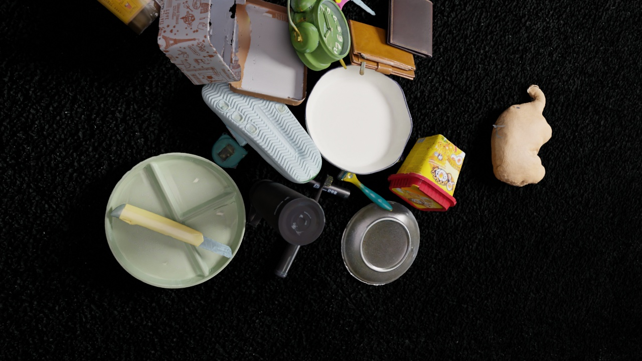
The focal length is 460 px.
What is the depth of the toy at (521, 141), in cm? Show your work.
Edge pixels: (532, 84), (514, 185)
Physical size across the view ≈ 22.1 cm
Size in pixels = √((532 - 514)² + (185 - 84)²) = 103 px
Distance from the camera = focal length · physical size / size in pixels = 460 · 22.1 / 103 = 98.7 cm
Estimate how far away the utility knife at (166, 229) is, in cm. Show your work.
Edge pixels: (112, 209), (232, 250)
Physical size across the view ≈ 20.9 cm
Size in pixels = √((232 - 112)² + (250 - 209)²) = 127 px
Distance from the camera = focal length · physical size / size in pixels = 460 · 20.9 / 127 = 75.7 cm
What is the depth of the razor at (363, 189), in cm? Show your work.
Edge pixels: (340, 172), (392, 207)
Physical size across the view ≈ 12.5 cm
Size in pixels = √((392 - 340)² + (207 - 172)²) = 63 px
Distance from the camera = focal length · physical size / size in pixels = 460 · 12.5 / 63 = 91.3 cm
